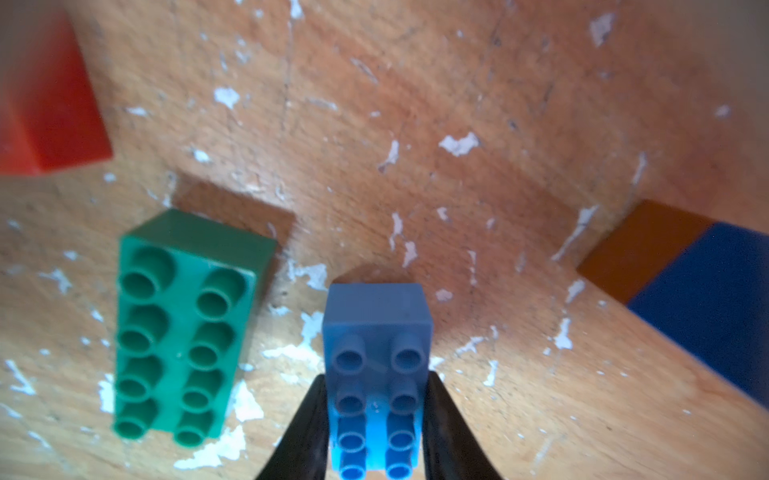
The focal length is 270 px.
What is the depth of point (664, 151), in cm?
8.5
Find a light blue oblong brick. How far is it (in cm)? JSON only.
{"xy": [377, 373], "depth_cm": 8.0}
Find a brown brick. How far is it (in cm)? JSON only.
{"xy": [641, 245], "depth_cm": 8.5}
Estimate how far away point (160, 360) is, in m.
0.076
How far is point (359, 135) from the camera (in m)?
0.075
